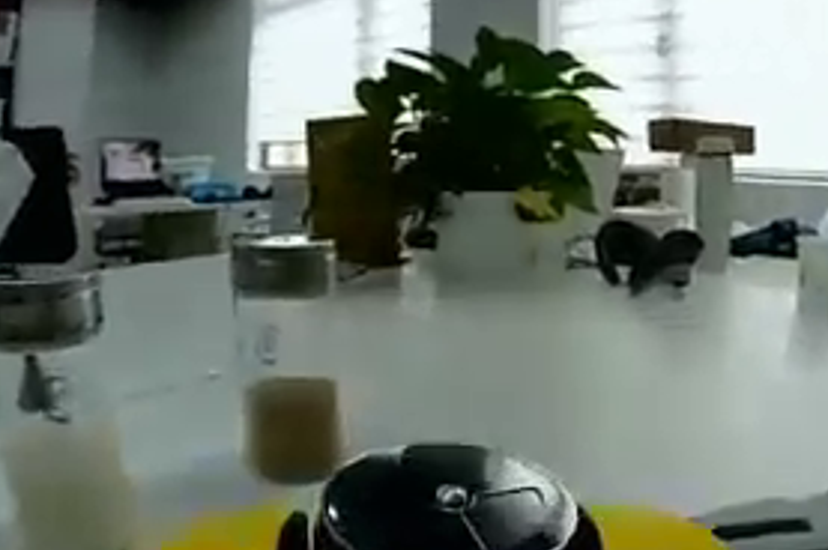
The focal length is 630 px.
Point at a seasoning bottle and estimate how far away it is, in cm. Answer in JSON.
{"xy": [282, 273], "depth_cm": 28.9}
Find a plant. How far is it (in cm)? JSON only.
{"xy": [500, 121], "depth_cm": 85.9}
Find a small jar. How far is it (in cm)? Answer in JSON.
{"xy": [43, 315], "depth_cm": 18.9}
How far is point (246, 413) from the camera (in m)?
0.307
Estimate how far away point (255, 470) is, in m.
0.304
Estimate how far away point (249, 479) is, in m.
0.298
